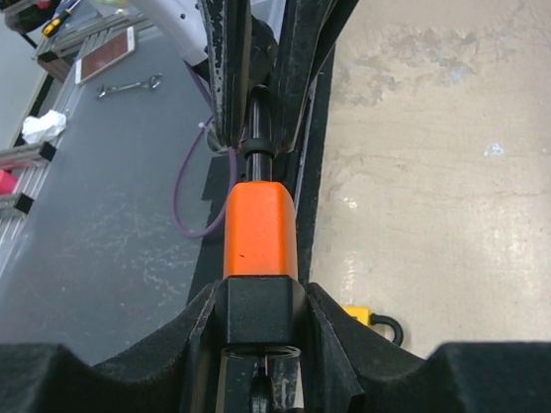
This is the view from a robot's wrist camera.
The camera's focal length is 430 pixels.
Measured from the camera, the spot at pixel column 412, row 300 is 39 cm away.
The spot at pixel column 121, row 40 appears at a camera distance of 86 cm.
Of the spot at pixel column 26, row 53 and the spot at pixel column 102, row 208, the one farther from the camera is the spot at pixel column 26, row 53.
By my estimate, the spot at pixel column 189, row 164 is 60 cm from the camera.
distance from the spot at pixel column 412, row 300 to the spot at pixel column 517, row 75 is roughly 26 cm
